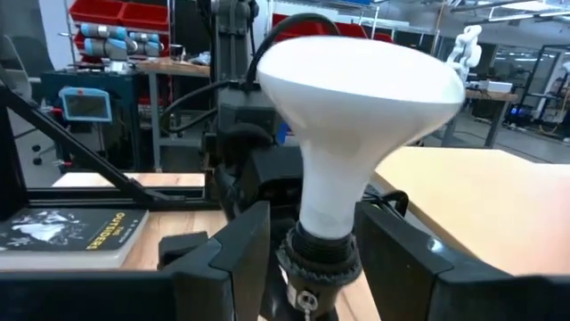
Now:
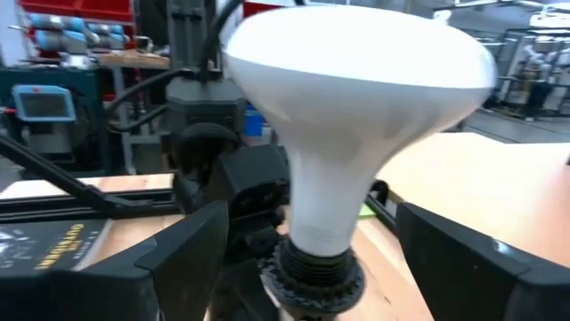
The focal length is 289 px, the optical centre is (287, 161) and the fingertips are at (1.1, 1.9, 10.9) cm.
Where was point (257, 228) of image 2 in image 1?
[279, 217]
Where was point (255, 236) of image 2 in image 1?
[276, 224]
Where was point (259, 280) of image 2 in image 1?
[276, 258]
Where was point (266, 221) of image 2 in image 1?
[289, 213]
